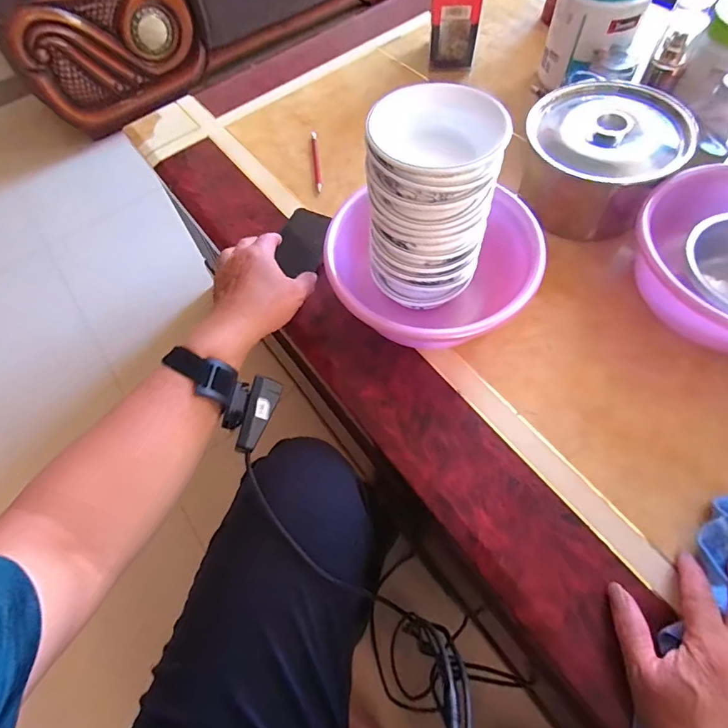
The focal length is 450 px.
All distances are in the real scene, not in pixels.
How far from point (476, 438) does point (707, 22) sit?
60.0 cm

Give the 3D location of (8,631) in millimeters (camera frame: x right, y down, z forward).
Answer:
(-185, 139, 239)

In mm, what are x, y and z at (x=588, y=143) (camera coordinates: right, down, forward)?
(266, -262, 528)

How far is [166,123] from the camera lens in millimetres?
735

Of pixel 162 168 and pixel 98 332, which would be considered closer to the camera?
pixel 162 168

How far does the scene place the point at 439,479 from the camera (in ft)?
1.455

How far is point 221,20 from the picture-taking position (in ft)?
4.858

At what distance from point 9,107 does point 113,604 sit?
7.856ft

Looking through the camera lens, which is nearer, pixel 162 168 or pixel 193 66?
pixel 162 168

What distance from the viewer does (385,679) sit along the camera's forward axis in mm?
763

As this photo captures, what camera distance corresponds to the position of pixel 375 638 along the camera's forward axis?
79.8 centimetres

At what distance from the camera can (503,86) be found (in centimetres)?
74.6

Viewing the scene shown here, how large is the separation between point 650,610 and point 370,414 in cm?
28.3

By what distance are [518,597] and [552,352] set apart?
0.244m

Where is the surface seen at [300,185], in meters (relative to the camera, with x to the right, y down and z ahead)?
(-0.094, -0.265, 0.650)

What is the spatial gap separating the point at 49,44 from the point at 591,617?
69.73 inches

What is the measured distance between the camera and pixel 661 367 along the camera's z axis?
49.3cm

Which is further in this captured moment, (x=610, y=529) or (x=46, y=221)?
(x=46, y=221)

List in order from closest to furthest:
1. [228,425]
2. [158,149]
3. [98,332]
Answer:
[228,425] → [158,149] → [98,332]

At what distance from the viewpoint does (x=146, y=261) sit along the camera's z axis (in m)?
1.388

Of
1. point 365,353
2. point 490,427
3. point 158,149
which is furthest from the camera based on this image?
point 158,149

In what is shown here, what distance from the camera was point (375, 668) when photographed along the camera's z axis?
0.775 meters

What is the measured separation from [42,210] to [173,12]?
75.6 centimetres
